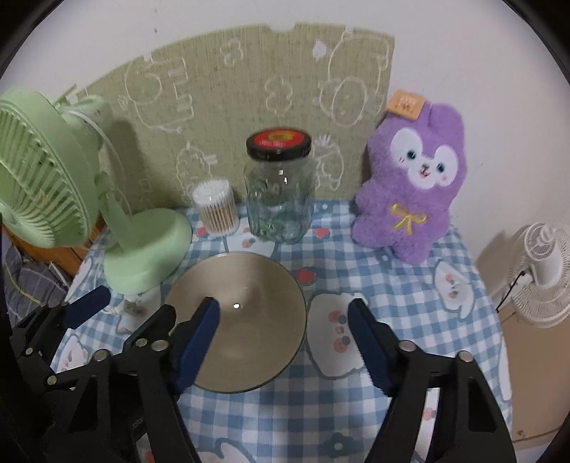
The bowl at (246, 313) further away than the checked tabletop at (392, 296)?
Answer:
no
Now find how far the bowl at (246, 313) is from the spot at (113, 121).
Answer:
0.357 m
Camera-to-jar at (280, 189) range?
Answer:
0.232 m
Is the separation between the spot at (408, 115) and the camera under 0.09 m?
Answer:
no
Can you tell if the spot at (113, 121) is more than 0.1 m away from the camera?
Answer:
yes
